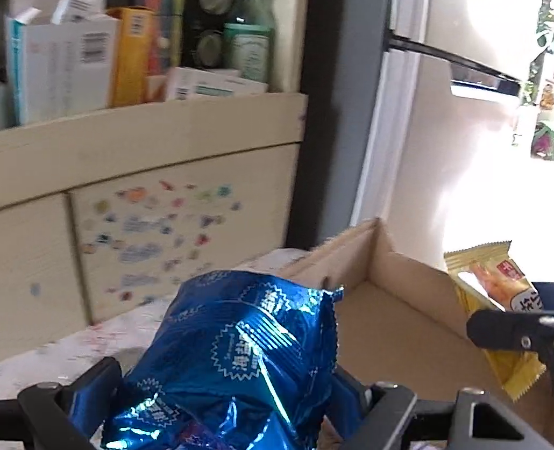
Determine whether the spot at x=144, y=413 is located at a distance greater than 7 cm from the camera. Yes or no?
yes

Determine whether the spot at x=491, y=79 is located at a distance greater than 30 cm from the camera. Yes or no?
yes

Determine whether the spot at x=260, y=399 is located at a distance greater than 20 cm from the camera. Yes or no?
no

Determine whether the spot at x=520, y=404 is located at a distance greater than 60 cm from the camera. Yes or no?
no

